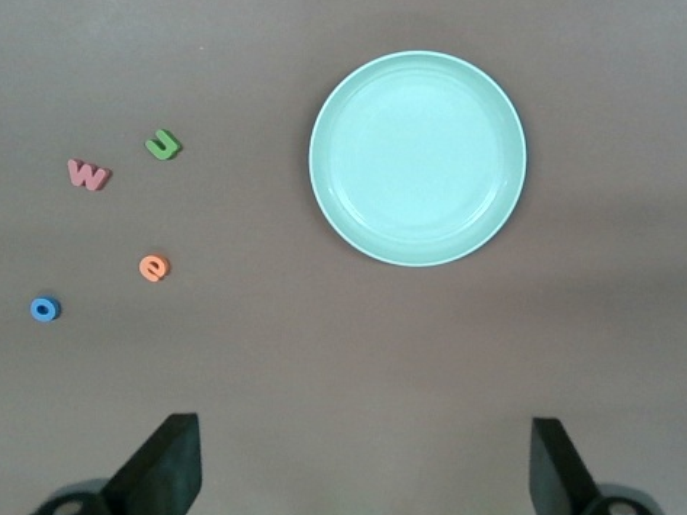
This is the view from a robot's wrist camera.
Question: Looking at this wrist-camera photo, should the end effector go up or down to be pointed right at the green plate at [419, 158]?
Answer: Up, in its own frame.

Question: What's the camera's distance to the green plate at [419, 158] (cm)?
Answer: About 53.4 centimetres.

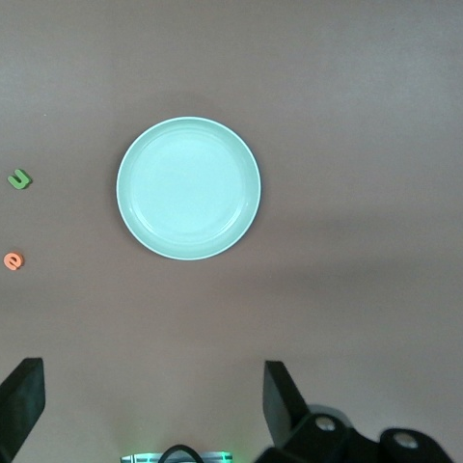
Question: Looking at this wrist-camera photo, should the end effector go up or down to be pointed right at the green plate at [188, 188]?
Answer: Up, in its own frame.

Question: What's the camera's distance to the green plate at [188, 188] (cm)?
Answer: About 53.4 centimetres.

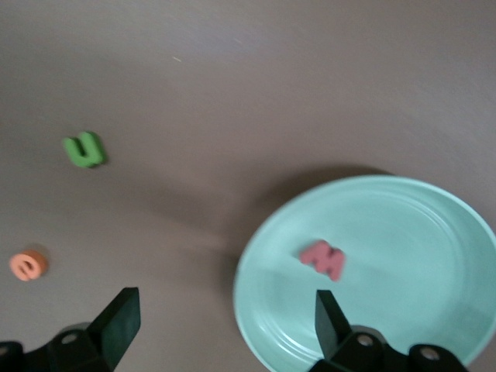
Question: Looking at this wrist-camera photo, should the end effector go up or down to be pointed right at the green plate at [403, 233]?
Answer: Up, in its own frame.

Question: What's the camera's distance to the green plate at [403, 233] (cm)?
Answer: About 22.8 centimetres.

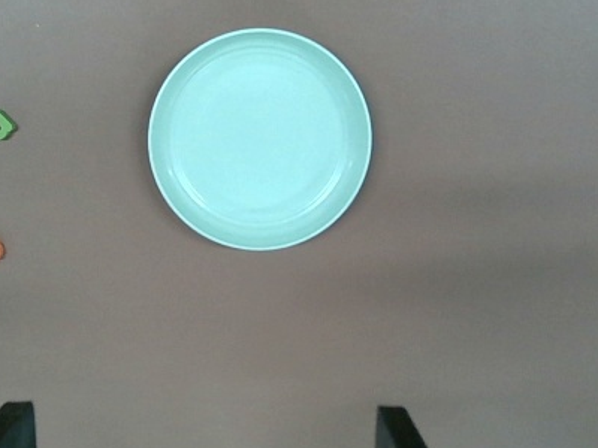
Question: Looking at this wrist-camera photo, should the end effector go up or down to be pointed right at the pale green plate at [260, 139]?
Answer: Up, in its own frame.

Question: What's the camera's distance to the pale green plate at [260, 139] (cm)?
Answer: About 53.4 centimetres.

